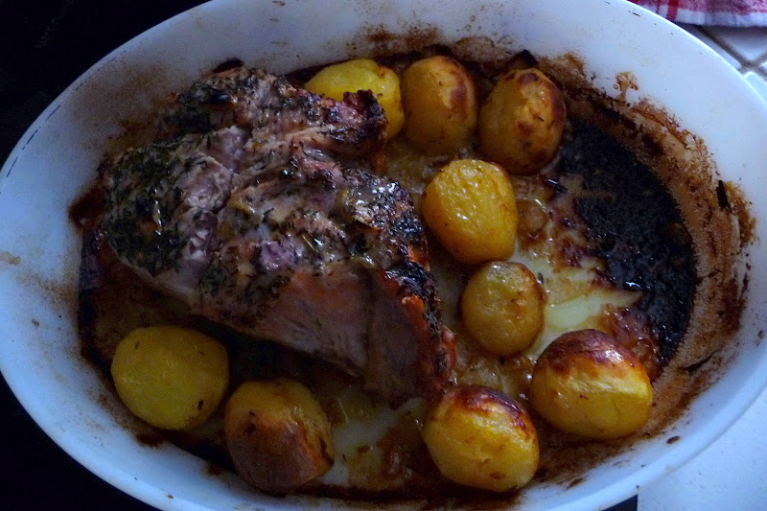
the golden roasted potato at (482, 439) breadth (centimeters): 5
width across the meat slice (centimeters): 13
